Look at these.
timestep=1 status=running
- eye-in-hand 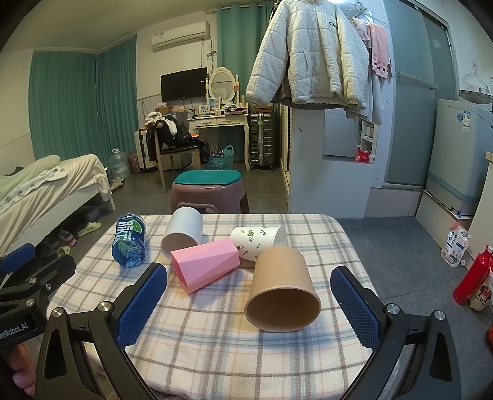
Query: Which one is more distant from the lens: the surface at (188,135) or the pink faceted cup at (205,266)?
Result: surface at (188,135)
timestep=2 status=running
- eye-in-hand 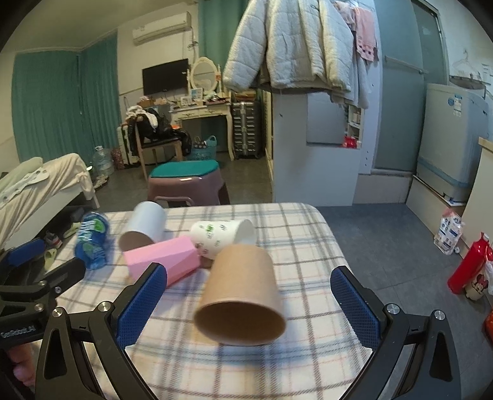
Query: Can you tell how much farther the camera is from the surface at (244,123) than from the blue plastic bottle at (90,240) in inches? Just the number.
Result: 76
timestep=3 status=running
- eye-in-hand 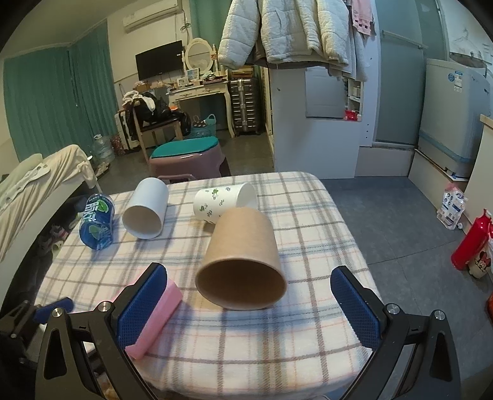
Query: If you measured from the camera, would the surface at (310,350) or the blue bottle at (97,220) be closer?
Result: surface at (310,350)
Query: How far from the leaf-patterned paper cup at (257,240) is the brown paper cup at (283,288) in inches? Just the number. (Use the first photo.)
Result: 5
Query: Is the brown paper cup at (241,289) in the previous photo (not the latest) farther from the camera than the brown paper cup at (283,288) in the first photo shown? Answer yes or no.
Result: No
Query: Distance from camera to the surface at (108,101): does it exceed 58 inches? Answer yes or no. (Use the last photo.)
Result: Yes
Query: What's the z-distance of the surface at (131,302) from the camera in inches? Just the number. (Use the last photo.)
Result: 3
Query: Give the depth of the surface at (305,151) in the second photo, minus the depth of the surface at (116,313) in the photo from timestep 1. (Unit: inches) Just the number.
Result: 44
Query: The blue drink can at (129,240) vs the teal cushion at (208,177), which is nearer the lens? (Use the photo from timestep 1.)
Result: blue drink can
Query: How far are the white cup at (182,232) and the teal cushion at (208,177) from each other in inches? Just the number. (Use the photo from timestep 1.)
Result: 24
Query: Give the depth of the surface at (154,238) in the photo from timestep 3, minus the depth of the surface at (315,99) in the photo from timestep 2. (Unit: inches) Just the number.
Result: -34
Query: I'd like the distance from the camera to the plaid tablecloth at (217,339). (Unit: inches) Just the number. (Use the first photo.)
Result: 8
